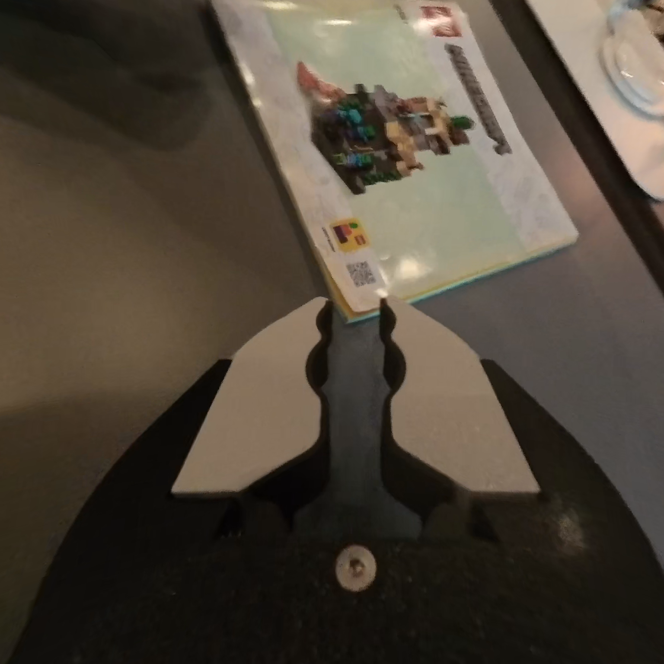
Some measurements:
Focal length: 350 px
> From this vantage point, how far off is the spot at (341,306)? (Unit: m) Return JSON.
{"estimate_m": 0.165}
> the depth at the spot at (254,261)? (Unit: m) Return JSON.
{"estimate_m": 0.162}
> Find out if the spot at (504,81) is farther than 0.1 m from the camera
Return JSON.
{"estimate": true}
